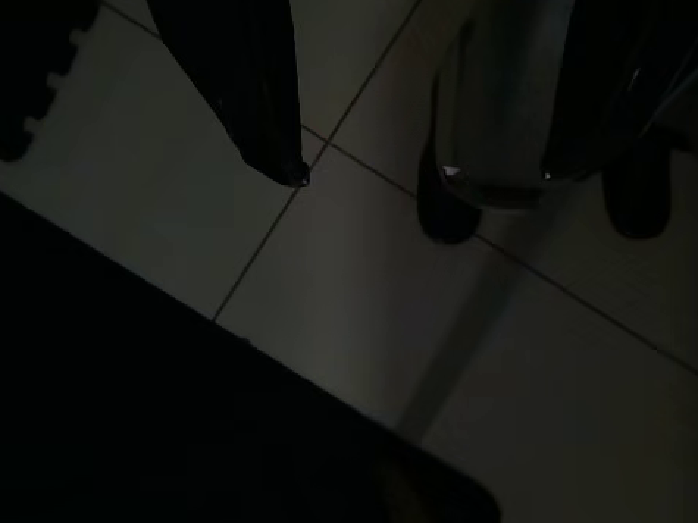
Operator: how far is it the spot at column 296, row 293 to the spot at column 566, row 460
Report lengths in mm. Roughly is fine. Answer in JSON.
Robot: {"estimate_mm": 362}
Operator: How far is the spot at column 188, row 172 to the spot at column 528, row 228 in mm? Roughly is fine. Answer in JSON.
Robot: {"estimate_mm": 399}
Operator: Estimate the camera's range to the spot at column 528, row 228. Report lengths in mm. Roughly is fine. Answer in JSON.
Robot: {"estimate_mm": 660}
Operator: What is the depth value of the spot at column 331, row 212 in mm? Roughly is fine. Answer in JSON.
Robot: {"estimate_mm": 672}
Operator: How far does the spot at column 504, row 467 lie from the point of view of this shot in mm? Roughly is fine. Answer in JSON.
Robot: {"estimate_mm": 656}
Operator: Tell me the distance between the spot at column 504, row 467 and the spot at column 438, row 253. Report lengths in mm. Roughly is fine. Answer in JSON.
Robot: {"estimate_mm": 255}
